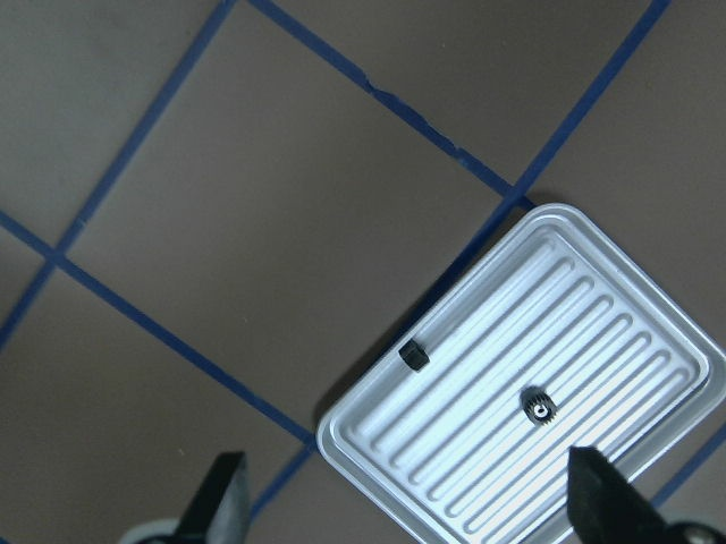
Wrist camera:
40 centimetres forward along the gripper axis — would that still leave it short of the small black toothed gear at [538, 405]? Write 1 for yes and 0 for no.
0
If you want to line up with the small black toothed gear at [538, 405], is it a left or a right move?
right
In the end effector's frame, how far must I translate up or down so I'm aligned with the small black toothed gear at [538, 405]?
down by 6.6 centimetres
